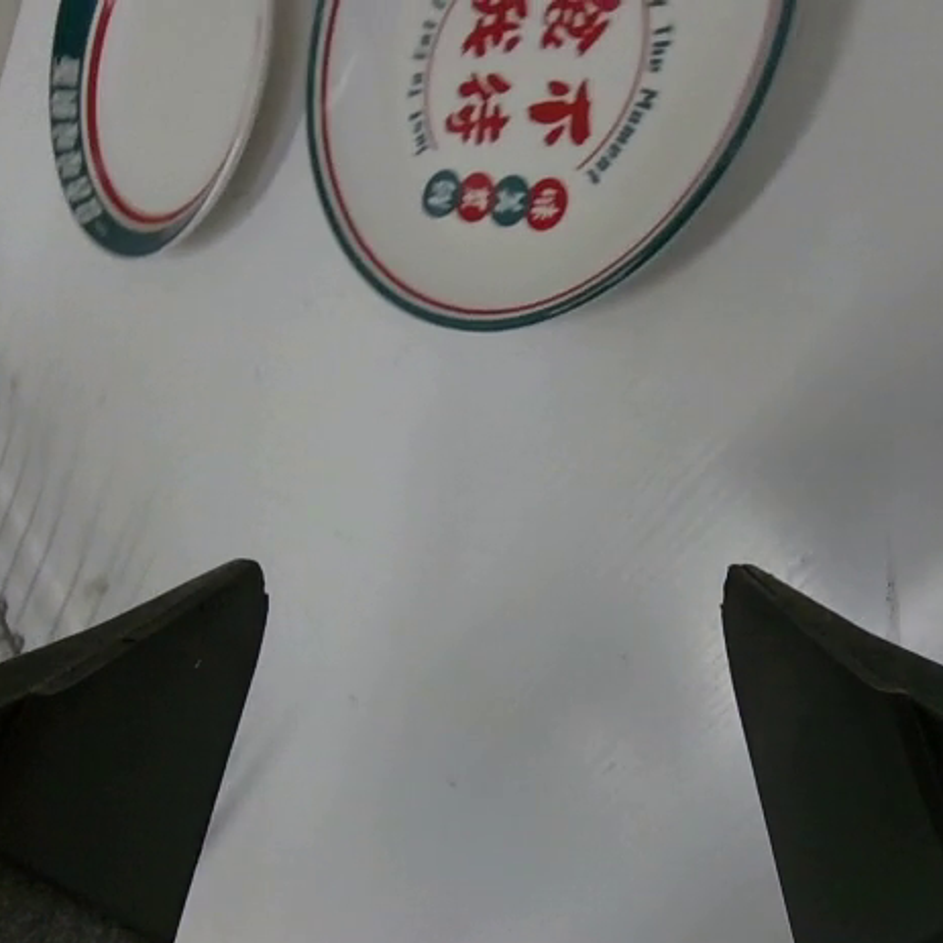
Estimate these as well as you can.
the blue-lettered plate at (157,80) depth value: 41 centimeters
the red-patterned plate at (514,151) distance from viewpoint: 29 centimeters
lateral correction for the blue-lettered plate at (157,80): left: 19 centimeters
